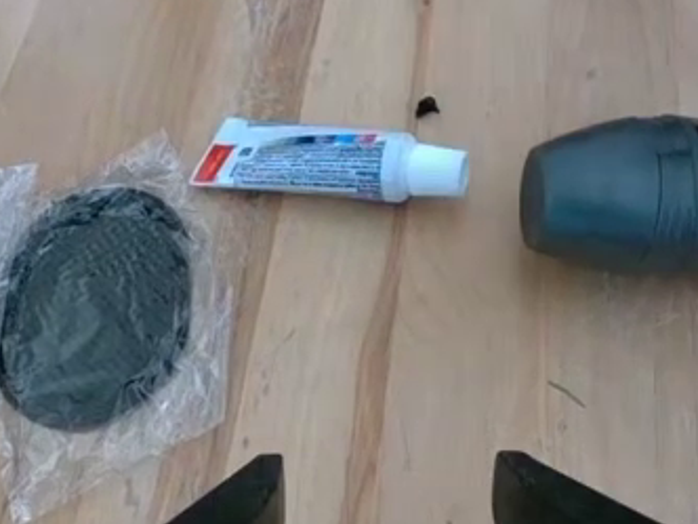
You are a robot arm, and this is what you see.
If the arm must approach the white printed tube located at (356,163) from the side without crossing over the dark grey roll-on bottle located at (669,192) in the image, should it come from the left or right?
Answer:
left
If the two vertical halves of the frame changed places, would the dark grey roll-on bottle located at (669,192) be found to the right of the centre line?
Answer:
no
